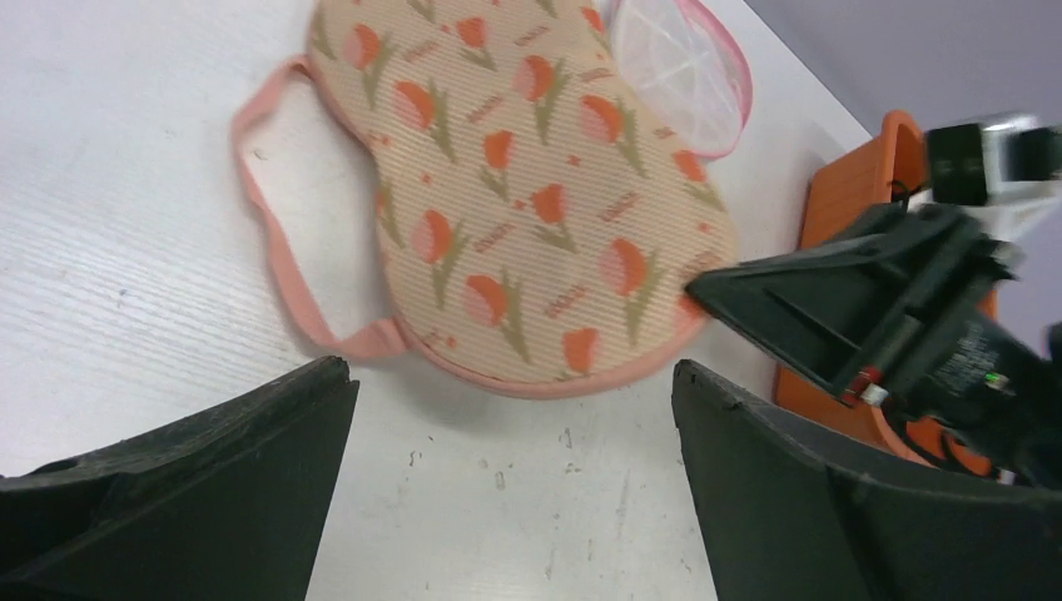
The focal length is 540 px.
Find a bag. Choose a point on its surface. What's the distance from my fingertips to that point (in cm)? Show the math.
Where the fingertips would meet: pixel (509, 368), depth ≈ 14.9 cm
Bag: pixel (555, 222), depth ≈ 26.6 cm
Forward = object depth − fingertip depth = 26.6 − 14.9 = 11.7 cm
Right of the fingertips ≈ 1.8 cm
Down from the fingertips ≈ -5.8 cm
Straight-line distance = √(forward² + right² + down²) = √(11.7² + 1.8² + (-5.8)²) = 13.2 cm
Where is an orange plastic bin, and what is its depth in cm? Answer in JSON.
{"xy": [853, 180], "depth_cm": 56.4}
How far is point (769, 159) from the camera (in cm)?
60.4
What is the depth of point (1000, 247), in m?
0.23
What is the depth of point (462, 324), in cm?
26.2
